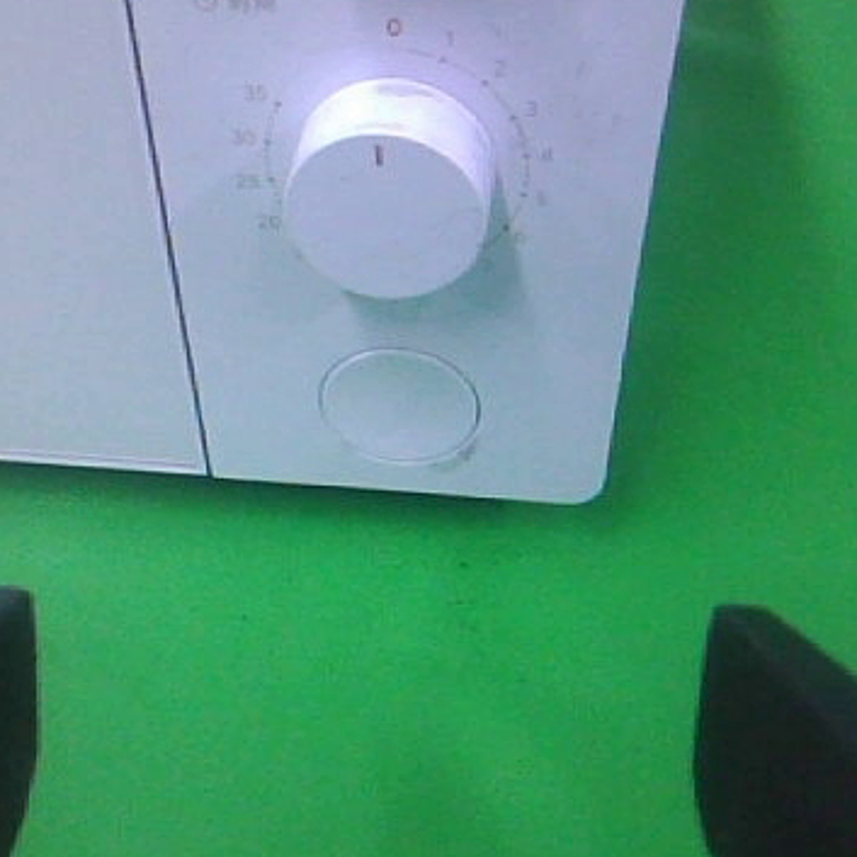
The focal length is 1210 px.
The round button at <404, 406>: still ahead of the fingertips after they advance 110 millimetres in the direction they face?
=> yes
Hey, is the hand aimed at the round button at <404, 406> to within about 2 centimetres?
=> no
